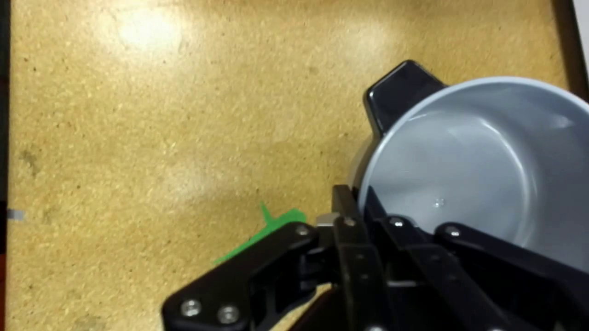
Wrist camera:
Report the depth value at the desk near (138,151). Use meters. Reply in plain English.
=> The desk near (138,151) sits 0.25 m from the camera.
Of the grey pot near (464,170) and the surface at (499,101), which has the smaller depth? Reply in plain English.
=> Between the grey pot near (464,170) and the surface at (499,101), the one that comes first in depth is the surface at (499,101).
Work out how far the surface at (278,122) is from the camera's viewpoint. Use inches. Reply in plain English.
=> The distance between the lens and the surface at (278,122) is 11 in.
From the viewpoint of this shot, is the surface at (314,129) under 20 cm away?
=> nope
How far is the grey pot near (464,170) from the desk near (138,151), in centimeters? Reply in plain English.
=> The distance separating the grey pot near (464,170) and the desk near (138,151) is roughly 22 cm.
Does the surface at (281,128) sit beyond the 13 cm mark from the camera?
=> yep
